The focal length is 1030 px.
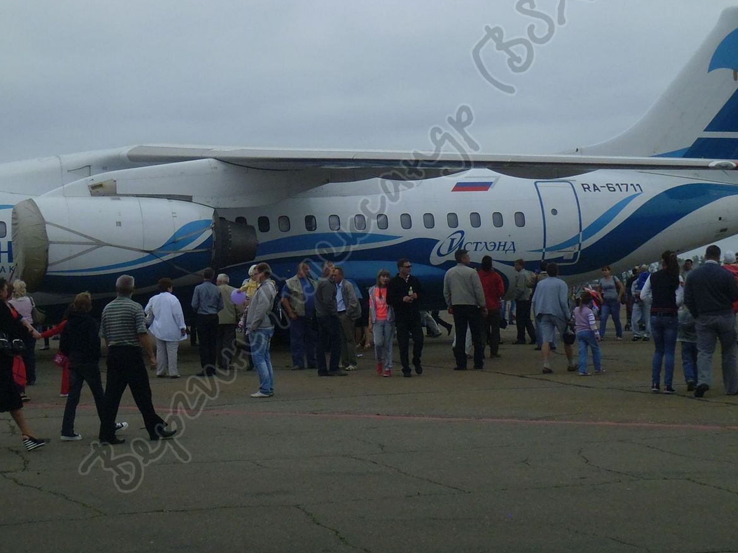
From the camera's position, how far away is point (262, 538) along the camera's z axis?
6.59 metres

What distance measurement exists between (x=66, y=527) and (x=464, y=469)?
332 centimetres

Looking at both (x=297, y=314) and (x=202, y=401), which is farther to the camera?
(x=297, y=314)

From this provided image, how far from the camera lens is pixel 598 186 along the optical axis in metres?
22.8

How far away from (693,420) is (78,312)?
21.4 feet

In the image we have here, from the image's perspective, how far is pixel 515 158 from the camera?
18699 mm

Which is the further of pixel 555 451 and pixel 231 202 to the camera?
pixel 231 202

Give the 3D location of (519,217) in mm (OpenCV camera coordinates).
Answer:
(3191, -1253, 22002)

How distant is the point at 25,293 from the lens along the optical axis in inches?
567

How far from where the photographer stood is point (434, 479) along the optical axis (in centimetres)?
833

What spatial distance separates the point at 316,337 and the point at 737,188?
11.7 meters

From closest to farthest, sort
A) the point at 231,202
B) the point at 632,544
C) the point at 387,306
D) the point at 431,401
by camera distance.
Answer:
the point at 632,544 → the point at 431,401 → the point at 387,306 → the point at 231,202

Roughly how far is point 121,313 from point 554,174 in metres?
11.8

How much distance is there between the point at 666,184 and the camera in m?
23.0

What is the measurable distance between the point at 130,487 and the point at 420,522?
2492 mm

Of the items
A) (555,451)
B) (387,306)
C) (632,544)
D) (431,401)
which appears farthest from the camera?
(387,306)

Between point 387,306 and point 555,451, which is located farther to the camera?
point 387,306

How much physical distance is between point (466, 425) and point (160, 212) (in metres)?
8.97

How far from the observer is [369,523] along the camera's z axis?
6943 millimetres

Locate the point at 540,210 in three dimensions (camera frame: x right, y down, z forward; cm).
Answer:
(366, -141, 2218)

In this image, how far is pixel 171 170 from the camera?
19226 millimetres

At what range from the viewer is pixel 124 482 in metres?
8.31

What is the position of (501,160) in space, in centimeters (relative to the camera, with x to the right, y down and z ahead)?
(239, -209, 1863)
